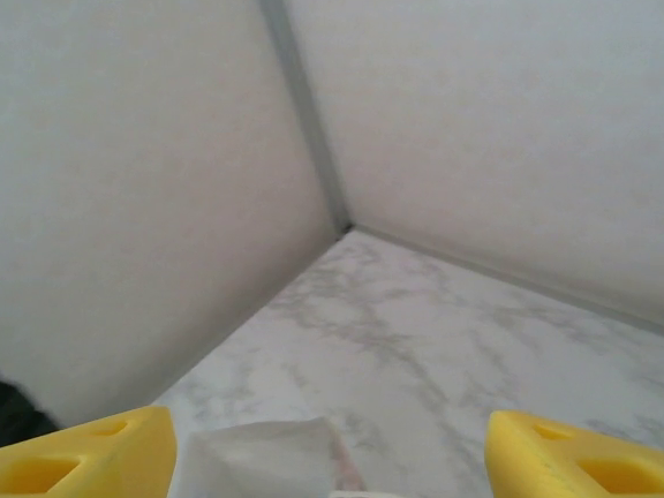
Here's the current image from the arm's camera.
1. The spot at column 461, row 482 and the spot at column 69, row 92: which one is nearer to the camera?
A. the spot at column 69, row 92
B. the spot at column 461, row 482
B.
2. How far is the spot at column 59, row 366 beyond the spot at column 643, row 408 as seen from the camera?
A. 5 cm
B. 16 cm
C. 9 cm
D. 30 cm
B.
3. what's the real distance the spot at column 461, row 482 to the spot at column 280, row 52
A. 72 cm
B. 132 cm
A.
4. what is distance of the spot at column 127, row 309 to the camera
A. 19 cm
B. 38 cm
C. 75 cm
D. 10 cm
C.
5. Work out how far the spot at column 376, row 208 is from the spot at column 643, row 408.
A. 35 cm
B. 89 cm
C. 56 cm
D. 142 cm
C.
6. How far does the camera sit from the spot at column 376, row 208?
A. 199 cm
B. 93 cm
B.
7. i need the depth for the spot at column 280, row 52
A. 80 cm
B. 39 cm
A.
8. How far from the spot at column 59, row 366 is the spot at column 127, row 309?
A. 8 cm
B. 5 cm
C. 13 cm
C.
